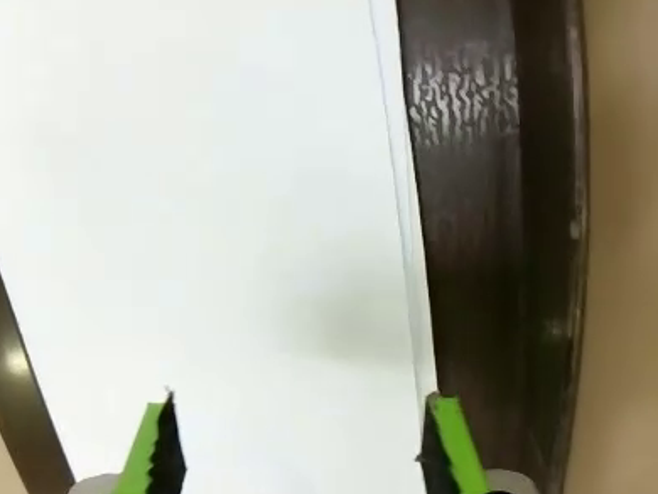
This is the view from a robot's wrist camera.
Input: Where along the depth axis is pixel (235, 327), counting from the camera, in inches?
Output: approx. 8.1 in
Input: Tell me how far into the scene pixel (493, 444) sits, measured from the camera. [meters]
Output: approx. 0.174 m
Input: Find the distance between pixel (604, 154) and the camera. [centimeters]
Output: approx. 13.6 cm
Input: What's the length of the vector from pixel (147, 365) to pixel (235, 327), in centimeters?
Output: approx. 5.8 cm
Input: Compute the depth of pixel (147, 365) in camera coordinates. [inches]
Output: approx. 9.4 in
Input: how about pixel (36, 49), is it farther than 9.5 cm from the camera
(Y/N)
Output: Y
